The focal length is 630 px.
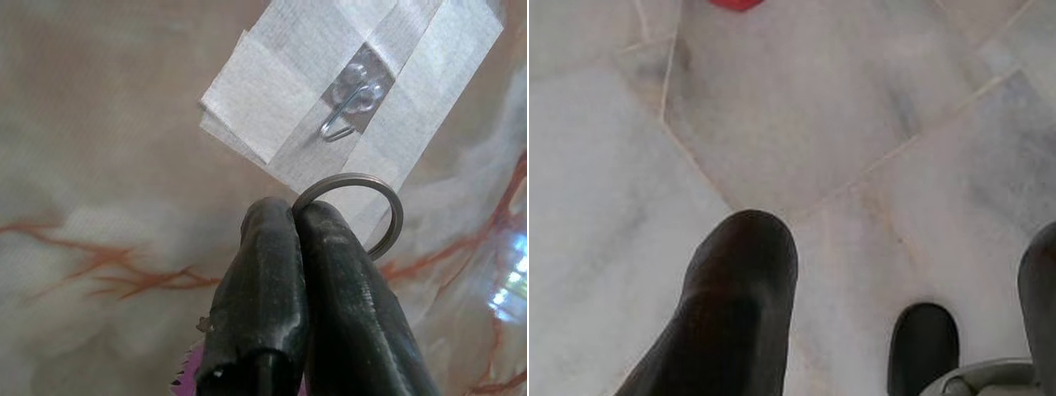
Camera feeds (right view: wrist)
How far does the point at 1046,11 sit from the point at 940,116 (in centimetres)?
16.5

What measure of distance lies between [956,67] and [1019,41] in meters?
0.075

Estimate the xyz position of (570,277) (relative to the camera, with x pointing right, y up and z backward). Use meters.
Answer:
(-0.234, -0.086, -0.695)

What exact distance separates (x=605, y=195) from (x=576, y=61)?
151 mm

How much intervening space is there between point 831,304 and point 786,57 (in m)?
0.268

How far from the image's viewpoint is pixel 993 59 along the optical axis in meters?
0.670

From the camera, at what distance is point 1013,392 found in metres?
0.264

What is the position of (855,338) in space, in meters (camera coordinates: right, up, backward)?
(0.066, -0.146, -0.649)

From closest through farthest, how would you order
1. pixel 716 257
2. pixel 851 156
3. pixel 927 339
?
pixel 716 257, pixel 927 339, pixel 851 156

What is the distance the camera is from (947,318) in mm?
625

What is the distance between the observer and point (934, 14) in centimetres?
68.4

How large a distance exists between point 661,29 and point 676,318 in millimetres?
680

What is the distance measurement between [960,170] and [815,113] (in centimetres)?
16.7

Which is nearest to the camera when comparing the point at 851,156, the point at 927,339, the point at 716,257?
the point at 716,257

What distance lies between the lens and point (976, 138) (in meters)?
0.661

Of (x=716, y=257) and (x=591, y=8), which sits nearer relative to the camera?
(x=716, y=257)

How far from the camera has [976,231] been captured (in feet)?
2.128

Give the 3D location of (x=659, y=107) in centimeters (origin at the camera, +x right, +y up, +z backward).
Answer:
(-14.1, 9.6, -70.4)

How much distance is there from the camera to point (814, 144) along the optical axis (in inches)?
26.76

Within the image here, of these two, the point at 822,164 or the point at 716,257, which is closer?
the point at 716,257

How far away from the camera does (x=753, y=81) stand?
0.696m

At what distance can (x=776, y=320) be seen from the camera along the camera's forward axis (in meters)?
0.086

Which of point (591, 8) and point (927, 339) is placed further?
point (591, 8)
